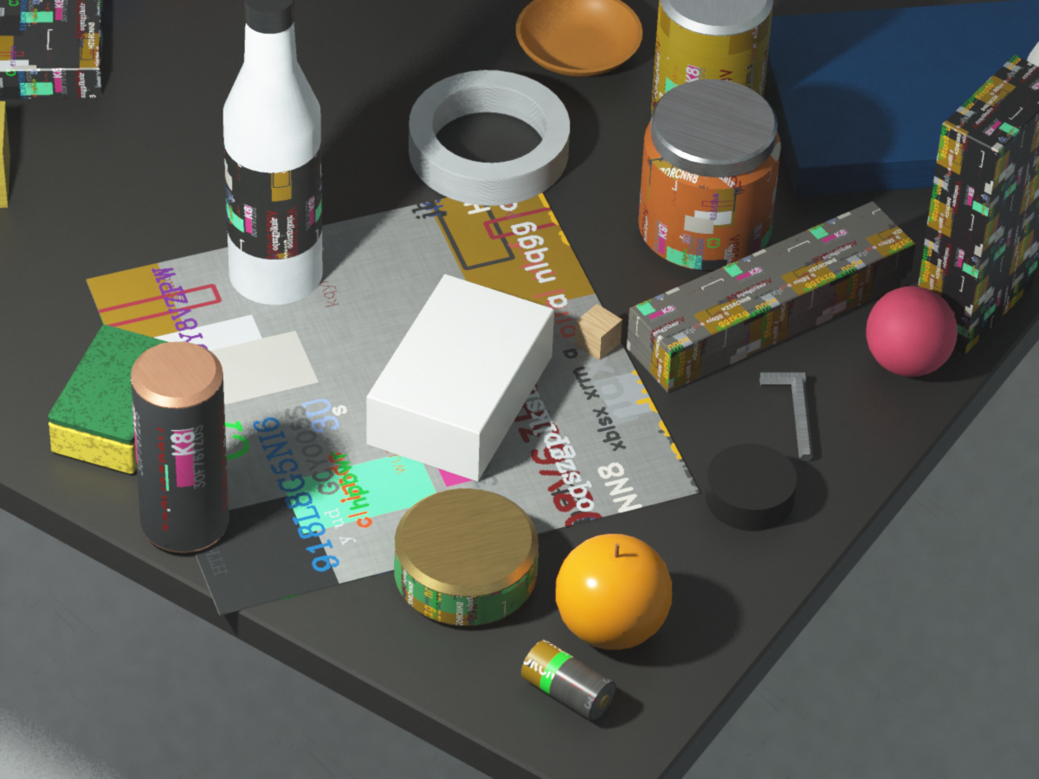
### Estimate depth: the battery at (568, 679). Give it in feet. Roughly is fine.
approx. 7 ft

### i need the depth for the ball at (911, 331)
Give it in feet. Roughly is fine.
approx. 8 ft

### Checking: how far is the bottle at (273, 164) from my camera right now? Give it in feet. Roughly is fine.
approx. 8 ft

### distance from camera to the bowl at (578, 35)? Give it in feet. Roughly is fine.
approx. 9 ft

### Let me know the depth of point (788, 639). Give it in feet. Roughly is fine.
approx. 7 ft

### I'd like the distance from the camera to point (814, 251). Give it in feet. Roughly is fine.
approx. 8 ft

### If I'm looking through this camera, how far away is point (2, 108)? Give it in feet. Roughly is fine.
approx. 8 ft

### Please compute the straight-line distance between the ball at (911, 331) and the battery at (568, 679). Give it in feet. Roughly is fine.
approx. 1 ft

